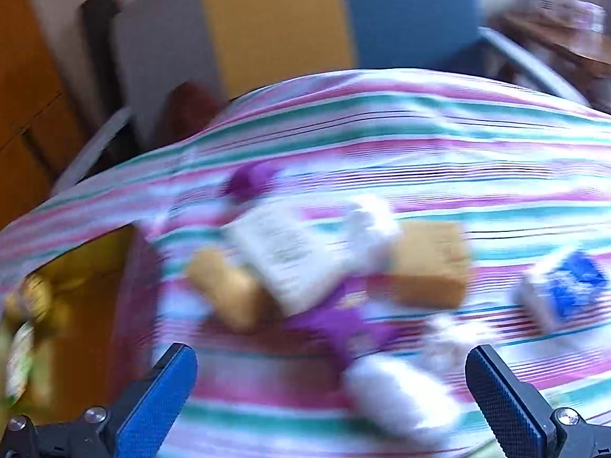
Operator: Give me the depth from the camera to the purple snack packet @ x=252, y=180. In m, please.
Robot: around 0.319m
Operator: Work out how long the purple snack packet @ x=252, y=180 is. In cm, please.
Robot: around 6.3cm
